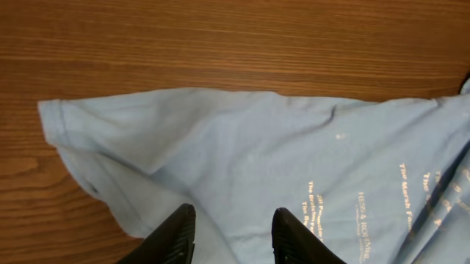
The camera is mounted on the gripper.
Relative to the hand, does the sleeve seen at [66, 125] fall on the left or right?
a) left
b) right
a
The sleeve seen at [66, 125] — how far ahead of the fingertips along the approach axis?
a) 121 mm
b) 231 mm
a
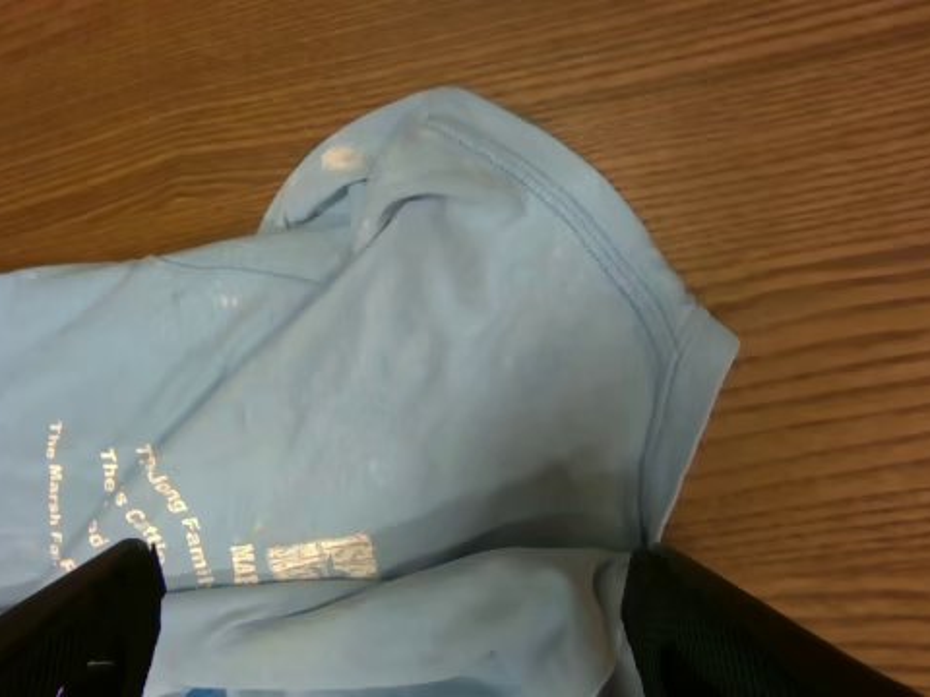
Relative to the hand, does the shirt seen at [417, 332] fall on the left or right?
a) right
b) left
a
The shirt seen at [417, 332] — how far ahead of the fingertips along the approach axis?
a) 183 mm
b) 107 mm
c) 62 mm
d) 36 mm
a
